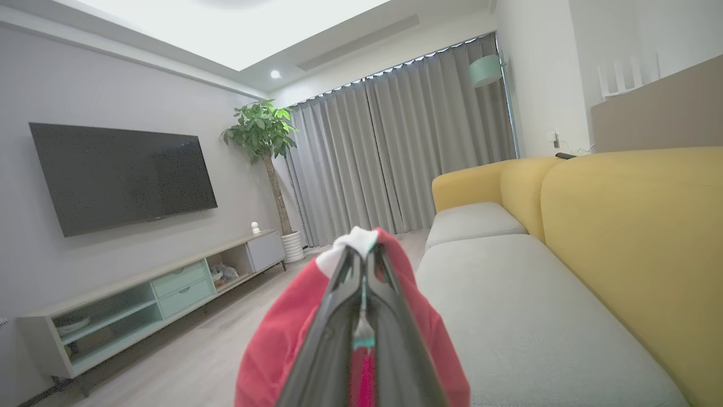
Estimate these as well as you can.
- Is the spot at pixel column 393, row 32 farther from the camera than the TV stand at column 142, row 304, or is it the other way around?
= spot at pixel column 393, row 32
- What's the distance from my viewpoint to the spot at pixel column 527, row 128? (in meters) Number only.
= 2.46
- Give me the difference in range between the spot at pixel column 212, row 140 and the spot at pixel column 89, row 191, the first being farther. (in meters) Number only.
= 1.11
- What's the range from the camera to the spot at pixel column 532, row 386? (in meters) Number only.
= 0.50
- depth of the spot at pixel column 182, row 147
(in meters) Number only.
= 2.49
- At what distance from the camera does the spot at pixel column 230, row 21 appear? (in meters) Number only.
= 2.33
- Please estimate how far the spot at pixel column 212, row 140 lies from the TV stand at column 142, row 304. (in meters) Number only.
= 1.81
